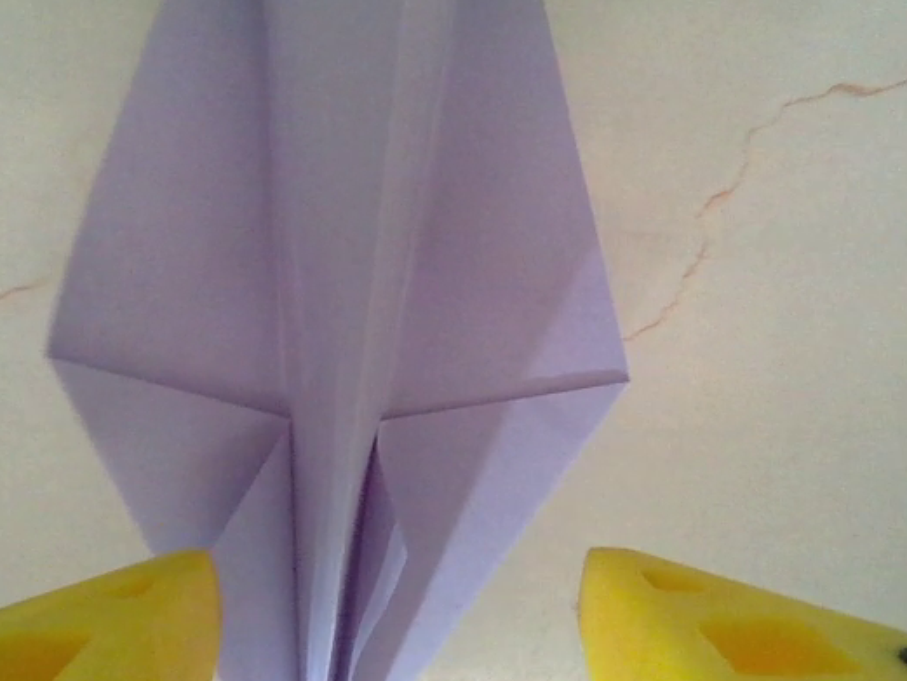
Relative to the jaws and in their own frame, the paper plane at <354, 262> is 0.009 metres to the left, 0.025 metres up and 0.060 metres forward.
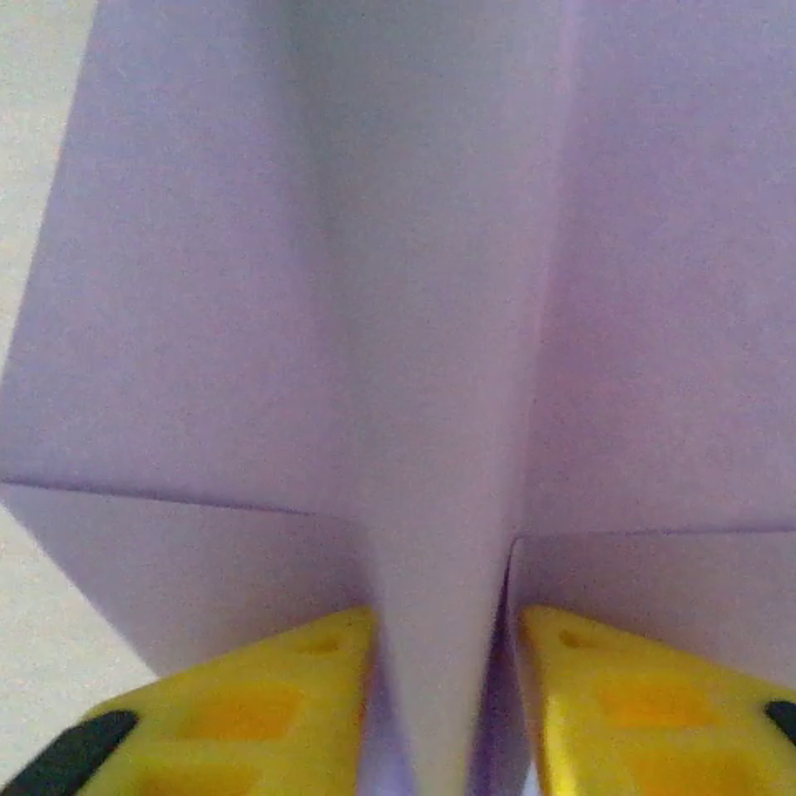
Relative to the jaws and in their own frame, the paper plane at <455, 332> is 0.001 metres to the right, 0.041 metres up and 0.017 metres forward.
